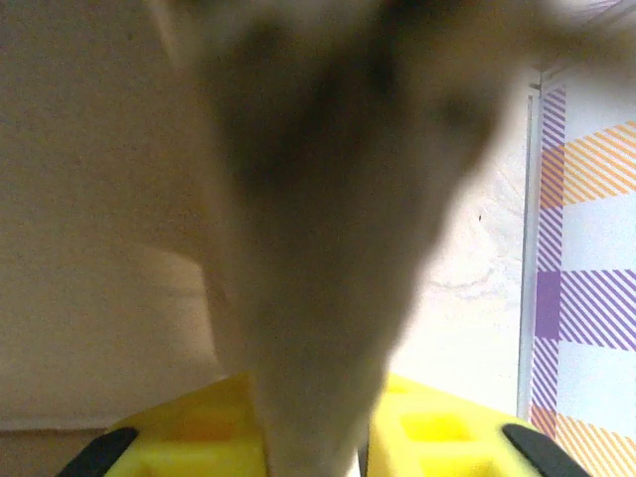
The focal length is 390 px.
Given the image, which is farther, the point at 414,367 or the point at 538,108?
the point at 538,108

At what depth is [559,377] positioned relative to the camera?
1.577 feet

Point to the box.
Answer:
(99, 189)

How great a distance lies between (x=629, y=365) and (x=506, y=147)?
0.897ft

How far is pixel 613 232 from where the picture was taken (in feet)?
1.471

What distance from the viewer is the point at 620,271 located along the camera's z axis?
0.434 meters

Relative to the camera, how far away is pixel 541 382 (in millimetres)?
504

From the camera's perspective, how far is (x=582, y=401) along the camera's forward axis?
1.476 ft

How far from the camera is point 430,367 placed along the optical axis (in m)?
0.412

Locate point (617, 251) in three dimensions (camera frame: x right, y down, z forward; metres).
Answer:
(0.347, 0.014, 0.441)

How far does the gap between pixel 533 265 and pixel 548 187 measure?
12.7 centimetres

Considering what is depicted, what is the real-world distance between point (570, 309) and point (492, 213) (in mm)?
164

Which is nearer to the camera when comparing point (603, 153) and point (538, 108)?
point (603, 153)

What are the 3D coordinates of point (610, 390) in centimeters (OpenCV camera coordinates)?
(32.6, 16.5, 42.4)

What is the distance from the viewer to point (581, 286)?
474 mm

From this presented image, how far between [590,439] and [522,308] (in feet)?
0.522

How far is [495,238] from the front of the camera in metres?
0.456

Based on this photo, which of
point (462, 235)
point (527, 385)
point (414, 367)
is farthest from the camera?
point (527, 385)
